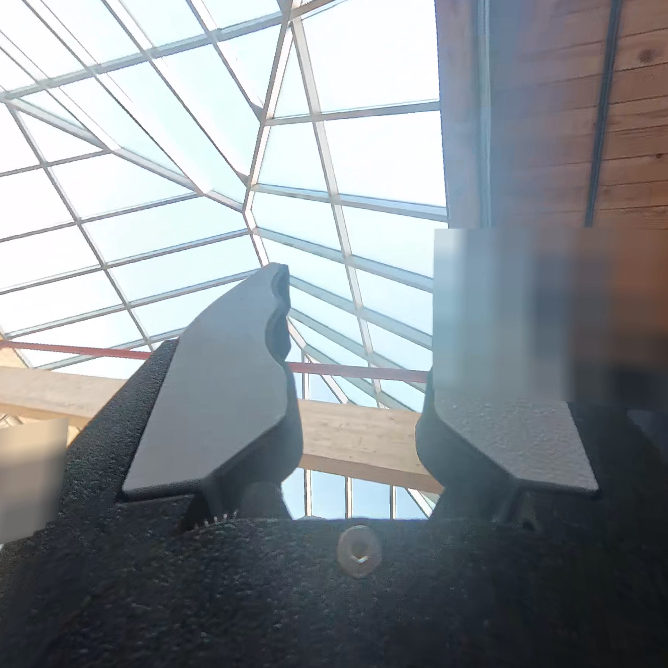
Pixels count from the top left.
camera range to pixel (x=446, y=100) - 5.1 feet
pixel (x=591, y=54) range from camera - 4.8 feet
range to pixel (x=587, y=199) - 6.0 feet
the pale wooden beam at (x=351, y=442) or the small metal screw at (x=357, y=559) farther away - the pale wooden beam
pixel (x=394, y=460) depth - 9.9 feet
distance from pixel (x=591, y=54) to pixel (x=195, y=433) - 7.3 feet
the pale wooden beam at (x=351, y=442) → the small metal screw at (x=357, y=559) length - 10.9 feet
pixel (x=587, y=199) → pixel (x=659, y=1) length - 2.7 feet
